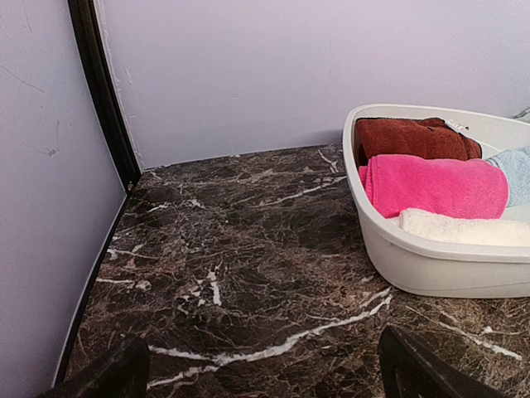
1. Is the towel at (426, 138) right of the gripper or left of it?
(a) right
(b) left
a
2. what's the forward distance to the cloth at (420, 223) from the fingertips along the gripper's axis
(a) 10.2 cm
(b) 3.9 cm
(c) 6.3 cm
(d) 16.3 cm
a
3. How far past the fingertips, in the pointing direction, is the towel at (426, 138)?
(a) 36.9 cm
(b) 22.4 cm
b
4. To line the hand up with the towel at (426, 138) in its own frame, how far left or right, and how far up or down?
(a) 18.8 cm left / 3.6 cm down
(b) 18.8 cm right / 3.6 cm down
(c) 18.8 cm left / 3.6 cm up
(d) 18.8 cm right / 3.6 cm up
d
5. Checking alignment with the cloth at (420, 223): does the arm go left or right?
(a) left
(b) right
b
